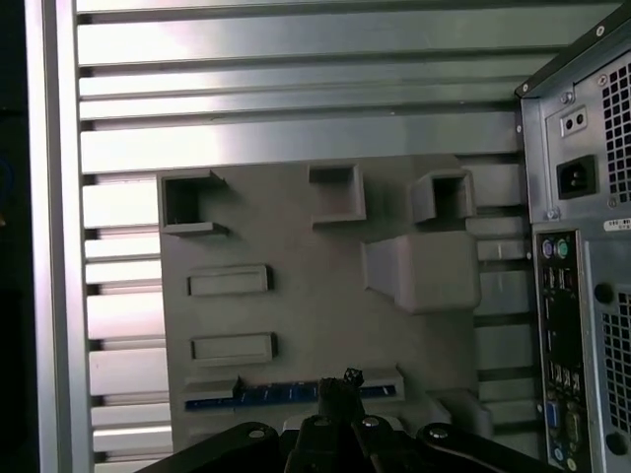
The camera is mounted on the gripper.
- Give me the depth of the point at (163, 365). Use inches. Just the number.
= 10.8
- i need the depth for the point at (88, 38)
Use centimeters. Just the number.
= 28.4
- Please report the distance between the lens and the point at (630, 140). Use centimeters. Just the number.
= 20.9
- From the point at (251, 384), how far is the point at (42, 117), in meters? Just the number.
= 0.243
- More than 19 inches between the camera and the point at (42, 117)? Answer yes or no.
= No.
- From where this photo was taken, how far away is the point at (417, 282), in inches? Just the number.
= 5.4
